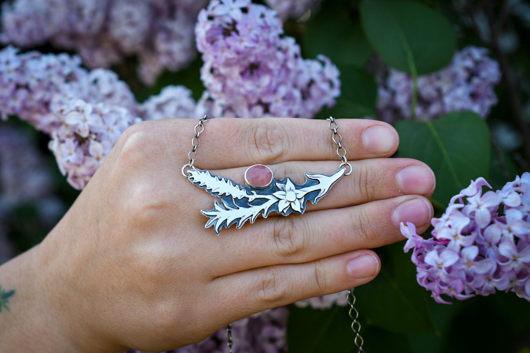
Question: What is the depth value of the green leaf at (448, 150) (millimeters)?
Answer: From the viewpoint of this photo, the green leaf at (448, 150) is 191mm away.

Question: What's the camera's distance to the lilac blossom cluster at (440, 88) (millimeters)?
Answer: The range from the camera to the lilac blossom cluster at (440, 88) is 249mm.

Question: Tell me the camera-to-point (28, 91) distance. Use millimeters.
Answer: The range from the camera to point (28, 91) is 223mm.

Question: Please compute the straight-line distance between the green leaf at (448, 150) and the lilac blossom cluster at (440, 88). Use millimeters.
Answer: The distance from the green leaf at (448, 150) to the lilac blossom cluster at (440, 88) is 70mm.

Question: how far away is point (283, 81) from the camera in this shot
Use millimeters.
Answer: The depth of point (283, 81) is 209mm.

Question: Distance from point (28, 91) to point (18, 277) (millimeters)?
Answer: Point (18, 277) and point (28, 91) sit about 86mm from each other.

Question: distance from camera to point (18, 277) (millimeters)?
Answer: The range from the camera to point (18, 277) is 197mm.

